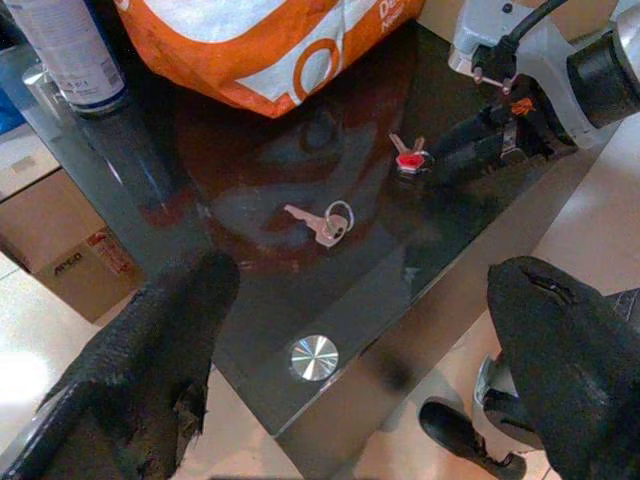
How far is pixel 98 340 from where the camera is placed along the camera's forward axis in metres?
0.06

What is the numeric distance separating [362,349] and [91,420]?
213 millimetres

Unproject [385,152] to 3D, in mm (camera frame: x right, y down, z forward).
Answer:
(54, -77, 342)

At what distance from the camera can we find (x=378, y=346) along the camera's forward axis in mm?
272

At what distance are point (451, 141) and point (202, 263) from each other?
26.0cm

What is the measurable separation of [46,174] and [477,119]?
83.5cm

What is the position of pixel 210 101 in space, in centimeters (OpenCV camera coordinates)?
(-11.0, -14.0, 39.8)

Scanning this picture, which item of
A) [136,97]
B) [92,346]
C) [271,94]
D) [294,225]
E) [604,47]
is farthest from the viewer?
[136,97]

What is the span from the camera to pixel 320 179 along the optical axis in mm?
332

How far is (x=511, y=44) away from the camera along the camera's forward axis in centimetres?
20.3

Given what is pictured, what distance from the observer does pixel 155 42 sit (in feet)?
1.07

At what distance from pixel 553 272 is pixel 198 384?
0.249 ft

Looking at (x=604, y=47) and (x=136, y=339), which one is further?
(x=604, y=47)

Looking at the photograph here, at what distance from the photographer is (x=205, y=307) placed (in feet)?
0.27

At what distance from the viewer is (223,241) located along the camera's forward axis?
30.7 cm

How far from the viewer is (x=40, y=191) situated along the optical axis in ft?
2.42

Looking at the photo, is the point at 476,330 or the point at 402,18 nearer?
the point at 402,18

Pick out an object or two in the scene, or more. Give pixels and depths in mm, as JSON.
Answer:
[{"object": "red-capped keys", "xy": [407, 158], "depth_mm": 326}]
